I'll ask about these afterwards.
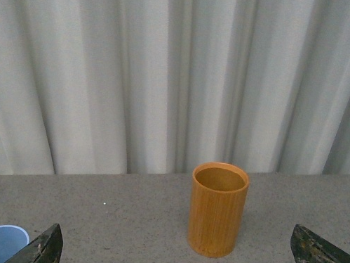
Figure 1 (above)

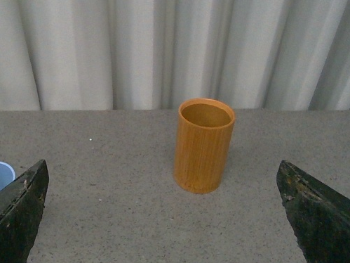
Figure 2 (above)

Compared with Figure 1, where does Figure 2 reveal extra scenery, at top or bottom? Bottom.
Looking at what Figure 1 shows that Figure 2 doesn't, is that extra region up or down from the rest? Up.
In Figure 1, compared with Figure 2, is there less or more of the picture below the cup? Less.
